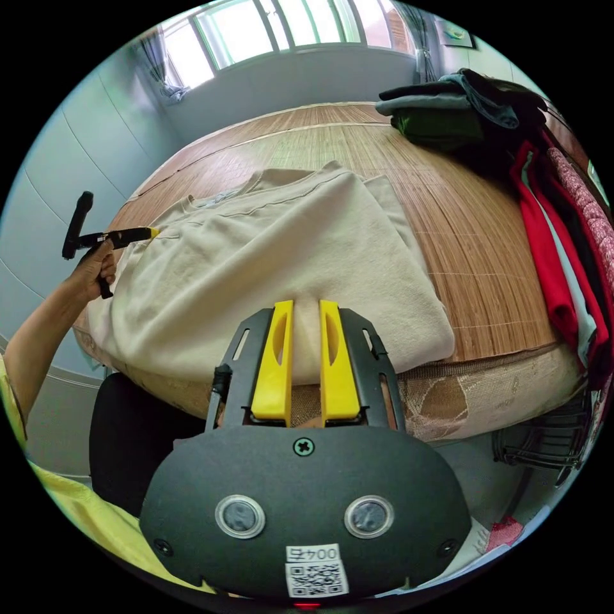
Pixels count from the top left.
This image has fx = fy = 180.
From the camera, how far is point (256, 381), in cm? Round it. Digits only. 7
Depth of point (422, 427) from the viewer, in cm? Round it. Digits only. 14
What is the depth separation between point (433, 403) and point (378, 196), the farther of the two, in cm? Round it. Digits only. 10
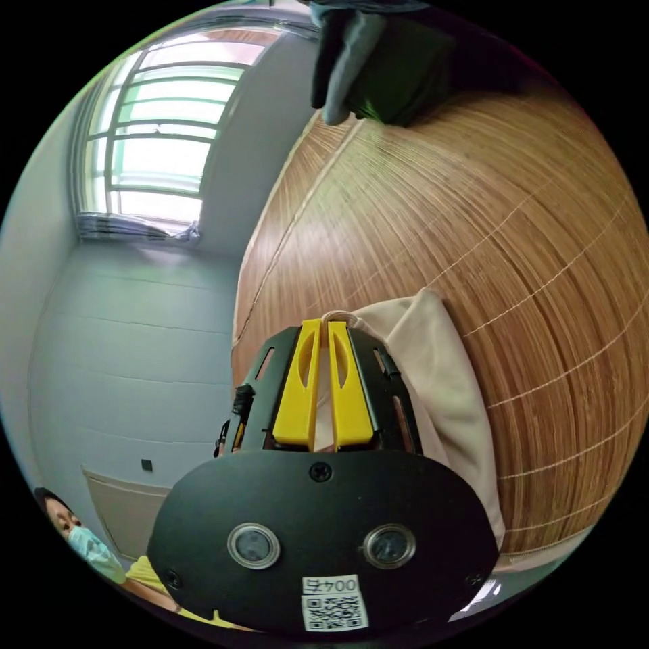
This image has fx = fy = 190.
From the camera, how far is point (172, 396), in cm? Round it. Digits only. 136
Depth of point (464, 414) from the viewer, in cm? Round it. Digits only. 13
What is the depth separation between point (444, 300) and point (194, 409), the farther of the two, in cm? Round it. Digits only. 124
